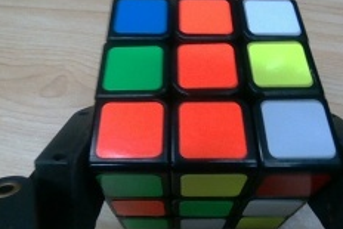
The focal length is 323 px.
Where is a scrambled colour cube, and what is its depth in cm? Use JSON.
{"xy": [210, 106], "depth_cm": 7.0}
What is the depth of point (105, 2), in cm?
19.0
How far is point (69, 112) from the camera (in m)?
0.15
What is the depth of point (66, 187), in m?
0.07
